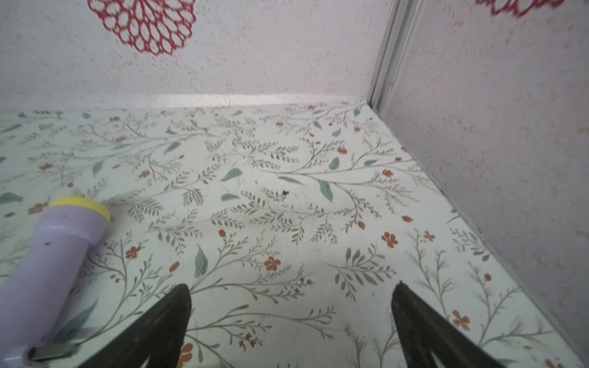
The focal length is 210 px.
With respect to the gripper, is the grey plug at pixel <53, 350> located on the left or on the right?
left
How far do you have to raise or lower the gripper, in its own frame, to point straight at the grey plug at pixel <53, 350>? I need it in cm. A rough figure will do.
8 down
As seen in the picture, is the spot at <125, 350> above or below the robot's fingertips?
below
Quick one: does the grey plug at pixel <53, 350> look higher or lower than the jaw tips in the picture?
lower
